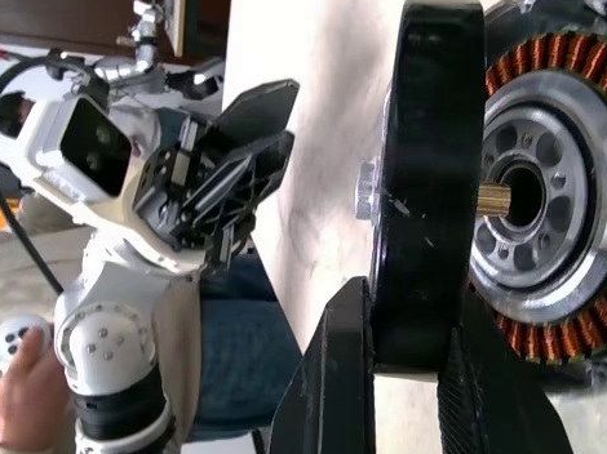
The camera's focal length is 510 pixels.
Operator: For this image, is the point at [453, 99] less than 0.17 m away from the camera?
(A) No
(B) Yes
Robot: (B) Yes
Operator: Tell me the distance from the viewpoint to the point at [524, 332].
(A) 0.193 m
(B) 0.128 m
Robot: (B) 0.128 m
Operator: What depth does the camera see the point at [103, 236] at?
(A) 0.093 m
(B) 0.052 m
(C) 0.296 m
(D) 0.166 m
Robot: (C) 0.296 m
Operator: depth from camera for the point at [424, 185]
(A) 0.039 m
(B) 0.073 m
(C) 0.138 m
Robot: (B) 0.073 m
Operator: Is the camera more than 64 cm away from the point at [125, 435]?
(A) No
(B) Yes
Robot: (A) No
